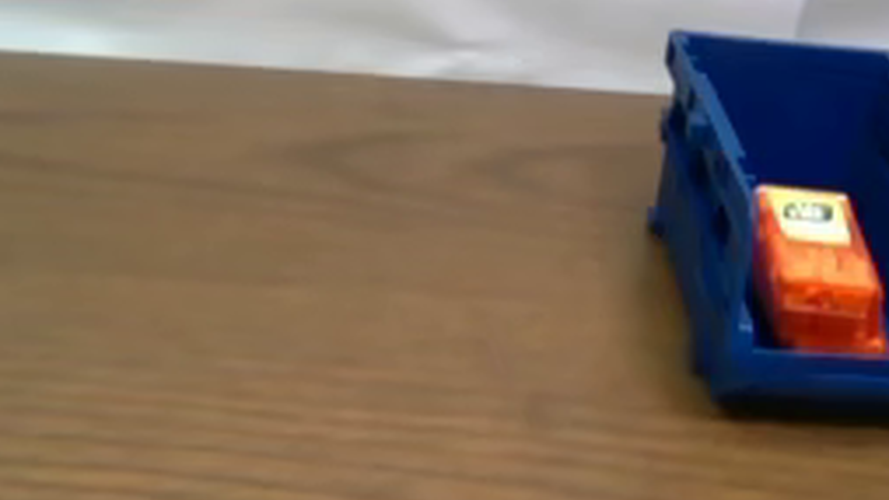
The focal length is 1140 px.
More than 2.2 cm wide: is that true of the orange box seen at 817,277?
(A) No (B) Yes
(B)
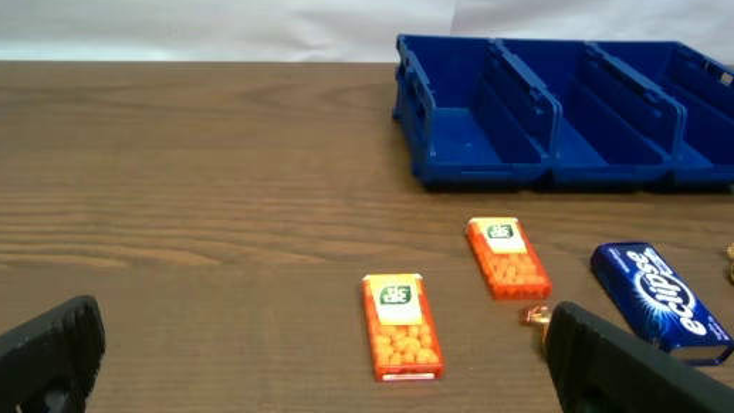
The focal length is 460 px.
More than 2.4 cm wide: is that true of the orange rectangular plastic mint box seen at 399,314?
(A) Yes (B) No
(A)
